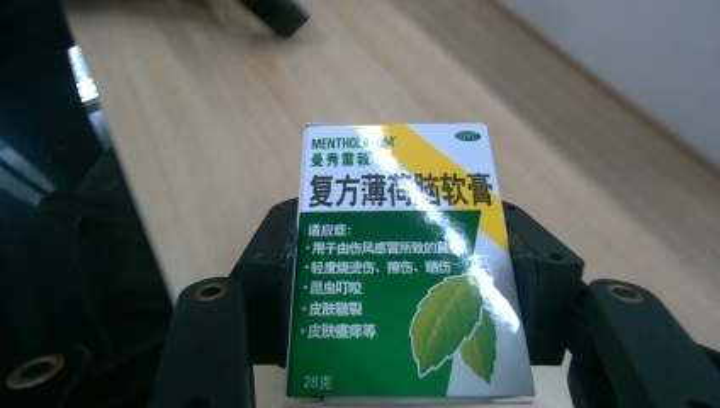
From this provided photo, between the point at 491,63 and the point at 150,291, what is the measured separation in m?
0.261

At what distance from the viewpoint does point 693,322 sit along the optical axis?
0.152 metres

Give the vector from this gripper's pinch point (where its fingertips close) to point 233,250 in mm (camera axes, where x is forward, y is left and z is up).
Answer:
(60, 68, -15)

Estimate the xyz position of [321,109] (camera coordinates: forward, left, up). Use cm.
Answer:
(20.8, 2.1, 5.3)

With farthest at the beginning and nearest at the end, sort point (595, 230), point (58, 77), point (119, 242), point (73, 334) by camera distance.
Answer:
point (58, 77), point (119, 242), point (73, 334), point (595, 230)

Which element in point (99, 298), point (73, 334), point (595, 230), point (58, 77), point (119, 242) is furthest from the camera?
point (58, 77)

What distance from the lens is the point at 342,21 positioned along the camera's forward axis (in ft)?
0.798

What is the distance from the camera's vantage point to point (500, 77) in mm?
217

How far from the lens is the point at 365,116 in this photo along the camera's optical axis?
0.205 metres

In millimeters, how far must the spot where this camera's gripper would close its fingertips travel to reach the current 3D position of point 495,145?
110

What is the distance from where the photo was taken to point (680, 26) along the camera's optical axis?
171mm

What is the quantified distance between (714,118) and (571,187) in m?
0.070

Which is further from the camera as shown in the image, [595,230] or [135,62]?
[135,62]

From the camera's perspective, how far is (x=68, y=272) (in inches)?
8.75

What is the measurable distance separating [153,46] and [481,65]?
20.8 centimetres

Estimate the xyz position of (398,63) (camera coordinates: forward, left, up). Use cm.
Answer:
(22.4, -2.4, 8.5)

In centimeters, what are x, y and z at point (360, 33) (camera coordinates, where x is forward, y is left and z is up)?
(23.7, -0.1, 11.0)

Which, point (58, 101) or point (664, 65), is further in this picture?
point (58, 101)

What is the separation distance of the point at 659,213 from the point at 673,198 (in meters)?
0.013

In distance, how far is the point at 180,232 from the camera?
0.581 ft

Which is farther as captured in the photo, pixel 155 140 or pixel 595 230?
pixel 155 140

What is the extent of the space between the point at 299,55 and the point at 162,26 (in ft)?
0.329

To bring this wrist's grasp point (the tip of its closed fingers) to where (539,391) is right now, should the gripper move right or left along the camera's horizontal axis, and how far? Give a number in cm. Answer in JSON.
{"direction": "right", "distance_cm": 5.6}

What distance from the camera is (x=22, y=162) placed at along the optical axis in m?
0.384

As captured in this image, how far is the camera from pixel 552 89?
211 mm

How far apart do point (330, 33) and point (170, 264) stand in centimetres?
16.9

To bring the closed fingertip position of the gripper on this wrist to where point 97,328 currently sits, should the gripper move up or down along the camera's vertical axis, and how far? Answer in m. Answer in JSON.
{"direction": "down", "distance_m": 0.065}
